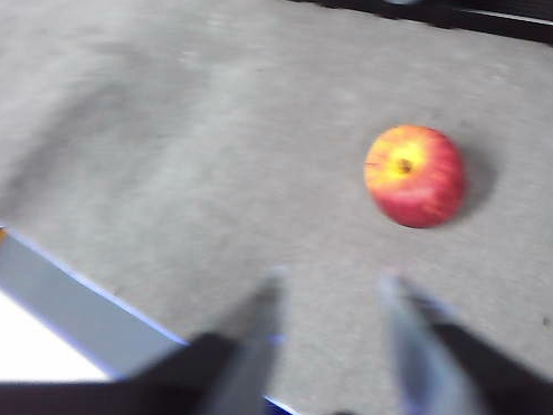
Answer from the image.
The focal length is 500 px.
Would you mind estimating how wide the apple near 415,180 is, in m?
about 0.069 meters
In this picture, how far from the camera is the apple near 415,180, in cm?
about 33.5 centimeters
